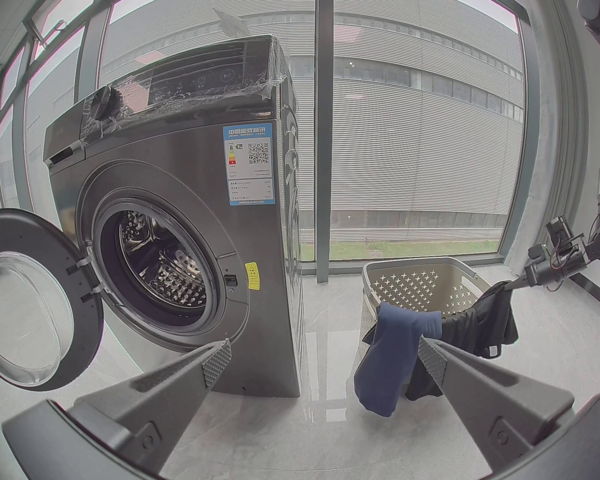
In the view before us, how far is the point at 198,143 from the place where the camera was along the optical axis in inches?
9.85

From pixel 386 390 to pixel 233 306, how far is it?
1.318 ft

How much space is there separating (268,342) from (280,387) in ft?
0.703

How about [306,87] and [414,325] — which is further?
[306,87]

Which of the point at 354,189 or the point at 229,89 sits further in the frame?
the point at 354,189

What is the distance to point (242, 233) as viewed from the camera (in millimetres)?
303

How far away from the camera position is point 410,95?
82.0 cm

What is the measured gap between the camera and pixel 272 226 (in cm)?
29.5

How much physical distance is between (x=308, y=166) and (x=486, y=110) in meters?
1.198

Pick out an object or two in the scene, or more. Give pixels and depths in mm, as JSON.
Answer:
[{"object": "washing machine", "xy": [180, 208], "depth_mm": 301}, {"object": "drum", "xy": [153, 263], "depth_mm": 619}]

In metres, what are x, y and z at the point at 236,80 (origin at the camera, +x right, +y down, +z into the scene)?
(-0.083, -0.200, 0.208)

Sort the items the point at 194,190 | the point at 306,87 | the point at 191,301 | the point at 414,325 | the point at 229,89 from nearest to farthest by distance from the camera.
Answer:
the point at 229,89 → the point at 194,190 → the point at 414,325 → the point at 191,301 → the point at 306,87

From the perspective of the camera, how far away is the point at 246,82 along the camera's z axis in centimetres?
20.9

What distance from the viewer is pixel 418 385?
41.8 centimetres

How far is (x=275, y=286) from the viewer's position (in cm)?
34.0

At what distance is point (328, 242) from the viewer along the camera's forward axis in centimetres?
100.8

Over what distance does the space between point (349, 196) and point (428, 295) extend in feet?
2.104

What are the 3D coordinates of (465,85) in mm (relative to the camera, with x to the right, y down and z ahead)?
(932, -913, 750)
